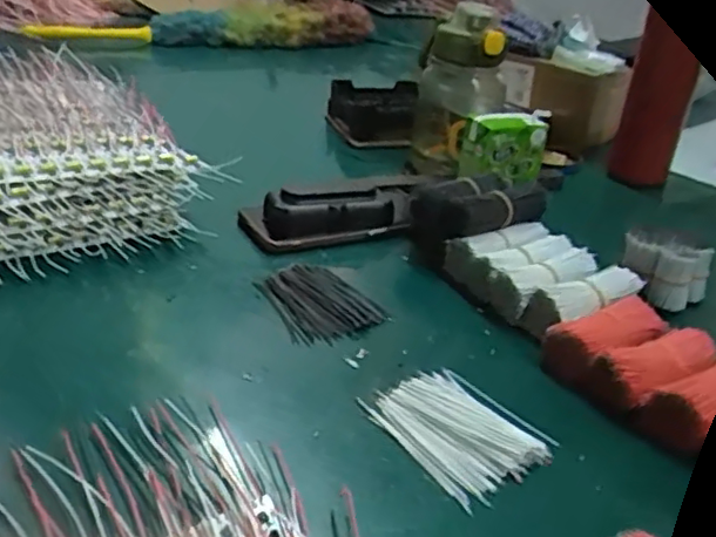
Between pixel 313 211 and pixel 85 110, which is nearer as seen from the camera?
pixel 313 211

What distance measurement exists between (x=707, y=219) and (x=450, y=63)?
291 millimetres

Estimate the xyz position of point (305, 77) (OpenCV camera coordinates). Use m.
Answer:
(-0.089, -0.325, 1.203)

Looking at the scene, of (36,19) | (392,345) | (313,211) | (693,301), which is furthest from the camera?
(36,19)

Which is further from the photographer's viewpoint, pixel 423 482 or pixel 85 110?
pixel 85 110

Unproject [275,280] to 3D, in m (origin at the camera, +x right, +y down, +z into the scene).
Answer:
(-0.060, 0.009, 0.515)

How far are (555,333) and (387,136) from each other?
424 mm

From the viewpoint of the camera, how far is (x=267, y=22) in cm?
119.8

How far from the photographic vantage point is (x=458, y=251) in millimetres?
540

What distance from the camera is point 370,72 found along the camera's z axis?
1150 millimetres

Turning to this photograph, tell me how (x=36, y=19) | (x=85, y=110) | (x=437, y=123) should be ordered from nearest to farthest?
(x=85, y=110) < (x=437, y=123) < (x=36, y=19)

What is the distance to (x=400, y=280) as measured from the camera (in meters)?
0.544

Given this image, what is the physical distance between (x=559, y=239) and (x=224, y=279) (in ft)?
0.837

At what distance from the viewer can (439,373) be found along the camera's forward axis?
1.409 feet

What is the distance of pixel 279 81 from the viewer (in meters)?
1.226

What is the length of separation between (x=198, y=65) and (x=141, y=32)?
0.101 metres

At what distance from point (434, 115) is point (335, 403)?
1.427 ft

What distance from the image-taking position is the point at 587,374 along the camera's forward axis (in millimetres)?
416

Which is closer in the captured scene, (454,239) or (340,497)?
(340,497)

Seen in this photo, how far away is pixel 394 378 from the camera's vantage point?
0.426 meters

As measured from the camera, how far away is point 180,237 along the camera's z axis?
563 mm

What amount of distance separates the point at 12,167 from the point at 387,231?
0.975ft

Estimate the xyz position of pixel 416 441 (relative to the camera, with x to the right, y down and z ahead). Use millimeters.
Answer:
(31, 93, 378)
